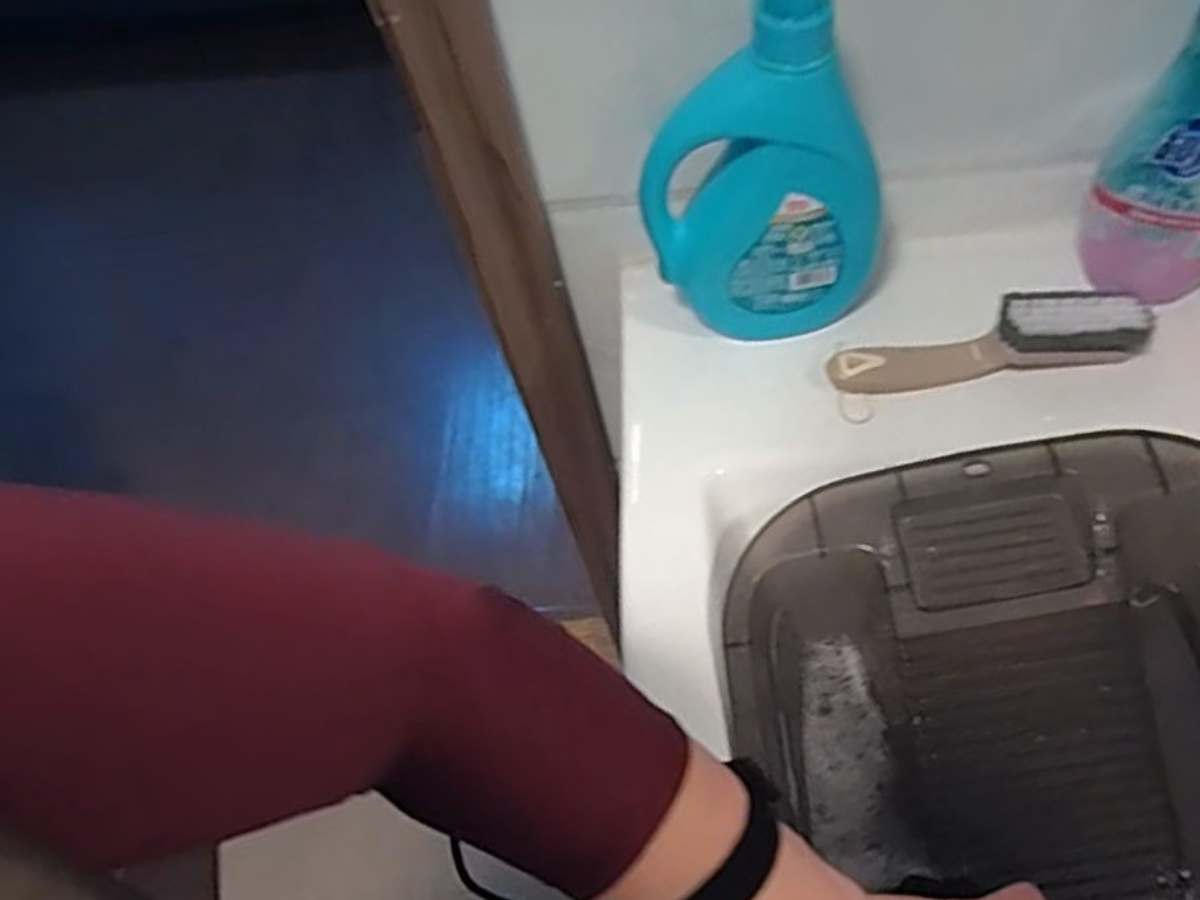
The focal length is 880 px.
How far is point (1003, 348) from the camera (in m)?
0.579
